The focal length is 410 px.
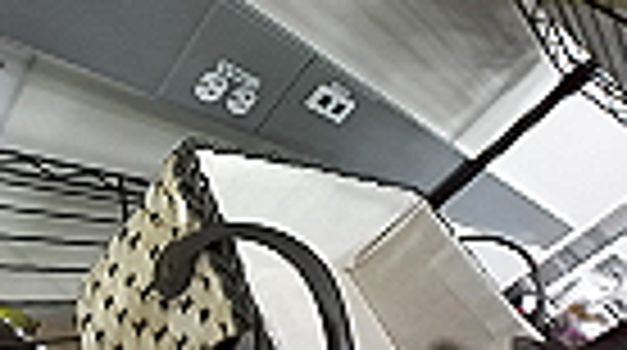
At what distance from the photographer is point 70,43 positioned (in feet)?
1.087

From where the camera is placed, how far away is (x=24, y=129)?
40.3cm

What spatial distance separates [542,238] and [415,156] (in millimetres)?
902

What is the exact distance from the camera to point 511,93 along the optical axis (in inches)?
28.93

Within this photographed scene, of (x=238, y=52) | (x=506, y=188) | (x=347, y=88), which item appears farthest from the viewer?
(x=506, y=188)

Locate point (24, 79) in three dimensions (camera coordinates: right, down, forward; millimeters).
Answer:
(-267, -88, 368)

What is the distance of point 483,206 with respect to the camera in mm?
932

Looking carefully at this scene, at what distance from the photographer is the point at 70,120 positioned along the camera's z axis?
16.52 inches

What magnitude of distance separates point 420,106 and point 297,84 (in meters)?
0.272

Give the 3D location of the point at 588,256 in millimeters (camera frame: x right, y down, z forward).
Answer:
(1318, 393, 1977)

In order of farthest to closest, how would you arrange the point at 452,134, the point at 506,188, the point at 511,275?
the point at 511,275
the point at 506,188
the point at 452,134

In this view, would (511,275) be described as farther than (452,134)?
Yes

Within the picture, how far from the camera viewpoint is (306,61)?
44.7 cm

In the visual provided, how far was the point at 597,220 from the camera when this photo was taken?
157.8 centimetres

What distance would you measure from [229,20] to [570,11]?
404 mm

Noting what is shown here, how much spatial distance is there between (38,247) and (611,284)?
9.564 feet

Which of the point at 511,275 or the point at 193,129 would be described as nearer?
the point at 193,129

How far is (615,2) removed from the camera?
0.386m

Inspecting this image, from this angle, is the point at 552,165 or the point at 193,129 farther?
the point at 552,165

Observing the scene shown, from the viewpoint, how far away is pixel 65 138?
431 mm

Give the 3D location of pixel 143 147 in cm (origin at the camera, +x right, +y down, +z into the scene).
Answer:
(-20.6, -3.3, 48.7)

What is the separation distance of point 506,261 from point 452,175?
0.923 metres

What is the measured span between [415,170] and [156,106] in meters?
0.437
